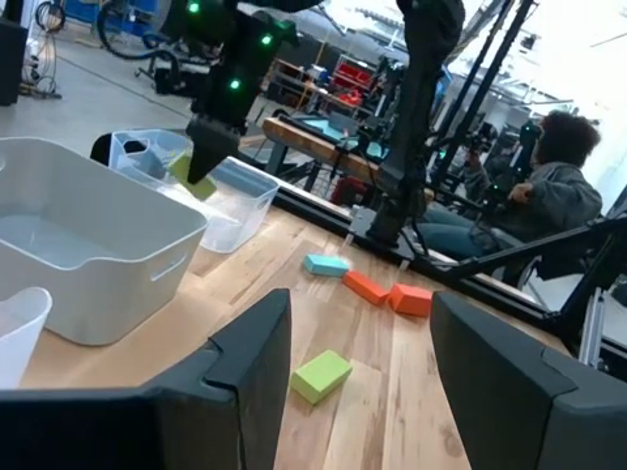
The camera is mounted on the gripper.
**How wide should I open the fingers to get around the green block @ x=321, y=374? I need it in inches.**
1.2 in

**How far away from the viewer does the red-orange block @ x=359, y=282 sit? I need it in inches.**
22.7 in

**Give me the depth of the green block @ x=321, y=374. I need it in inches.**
14.1 in

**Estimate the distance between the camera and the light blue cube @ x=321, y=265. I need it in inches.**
22.5 in

